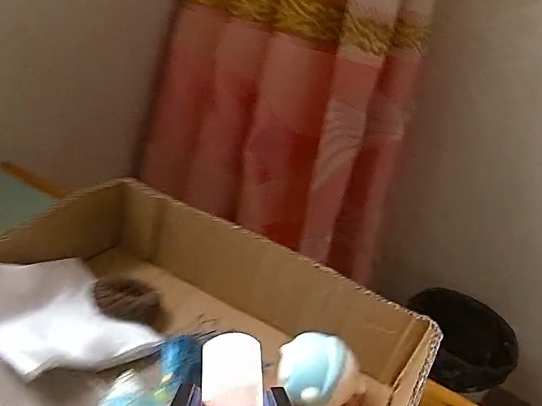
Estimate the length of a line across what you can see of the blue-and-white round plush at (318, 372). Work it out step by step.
True span ≈ 4.8 cm
Edges: (278, 372), (358, 372)
Span in the image = 358 - 278 = 80 px
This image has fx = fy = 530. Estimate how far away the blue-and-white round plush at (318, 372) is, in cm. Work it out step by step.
Depth = focal length · true span / span in the image = 530 · 4.8 / 80 = 31.8 cm
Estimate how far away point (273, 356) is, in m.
0.36
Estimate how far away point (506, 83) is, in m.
0.86
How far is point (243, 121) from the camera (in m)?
0.70
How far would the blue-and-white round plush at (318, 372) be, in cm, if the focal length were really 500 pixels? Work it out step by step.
Depth = focal length · true span / span in the image = 500 · 4.8 / 80 = 30.0 cm
